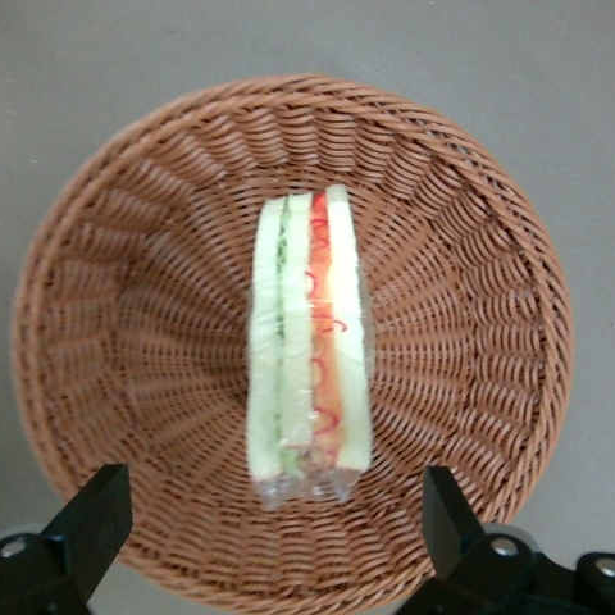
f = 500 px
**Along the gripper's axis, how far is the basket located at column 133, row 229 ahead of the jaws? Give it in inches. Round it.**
roughly 5 in

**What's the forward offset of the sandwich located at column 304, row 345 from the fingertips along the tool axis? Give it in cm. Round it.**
roughly 5 cm

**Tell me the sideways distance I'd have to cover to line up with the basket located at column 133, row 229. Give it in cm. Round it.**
left by 9 cm

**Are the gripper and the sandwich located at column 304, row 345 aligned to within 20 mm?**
no

